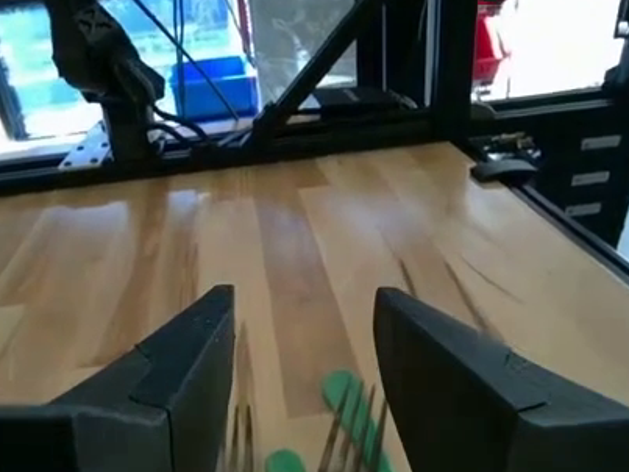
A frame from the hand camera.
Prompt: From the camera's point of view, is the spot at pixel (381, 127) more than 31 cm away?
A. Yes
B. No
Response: A. Yes

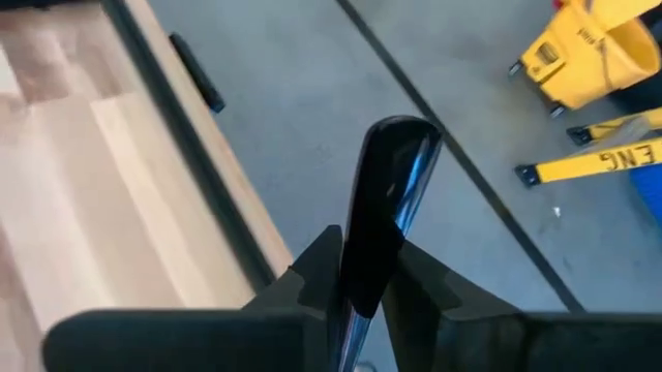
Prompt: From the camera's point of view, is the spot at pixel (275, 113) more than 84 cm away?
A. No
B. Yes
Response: B. Yes

